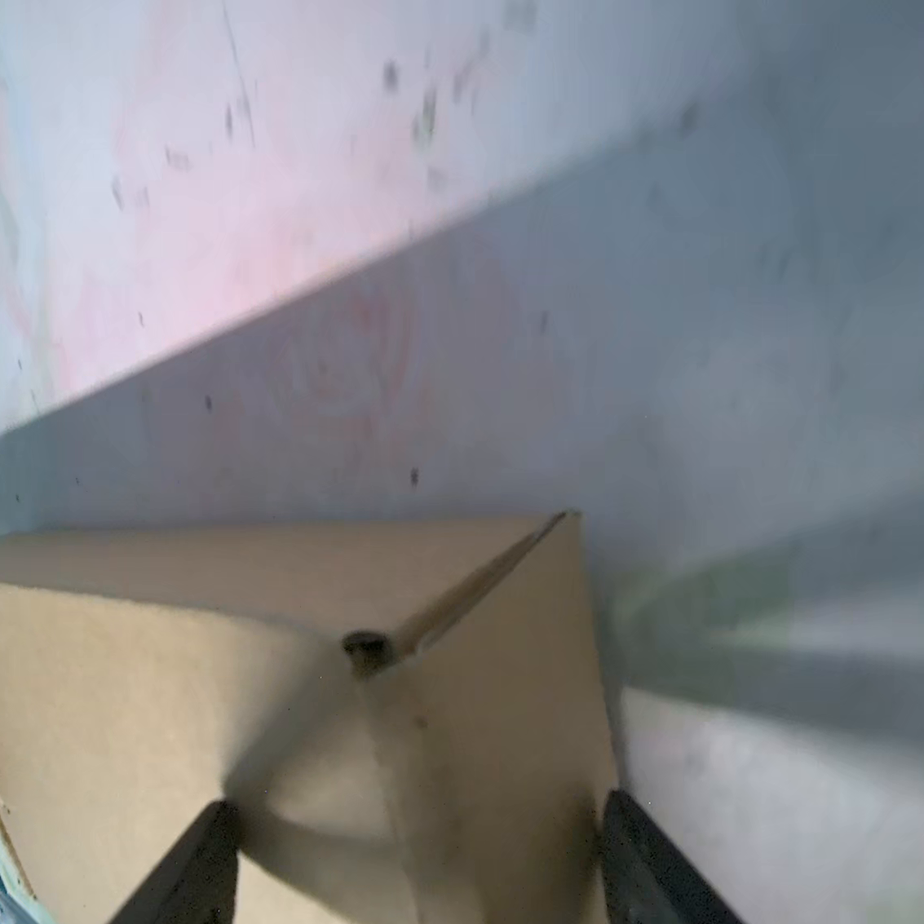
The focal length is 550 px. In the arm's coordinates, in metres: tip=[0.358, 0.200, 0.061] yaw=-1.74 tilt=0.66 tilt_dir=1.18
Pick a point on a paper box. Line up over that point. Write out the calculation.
Paper box: at (154, 678)
Where the gripper would land: (404, 826)
Offset right in the image ~ -0.044 m
Offset up in the image ~ 0.018 m
Image right, in the arm's axes = (cos(yaw), sin(yaw)) = (cos(-1.74), sin(-1.74)) = (-0.168, -0.986)
Image up, in the arm's axes = (-sin(yaw), cos(yaw)) = (0.986, -0.168)
Move = offset right * image right + offset up * image up = -0.044 * (-0.168, -0.986) + 0.018 * (0.986, -0.168) = (0.025, 0.040) m
Target = tip + move = (0.358, 0.200) + (0.025, 0.040) = (0.383, 0.240) m
Distance to move = sqrt(0.025**2 + 0.040**2) = 0.047 m
Lined up to begin with (within 0.02 m)? 0.047 >= 0.02, so no
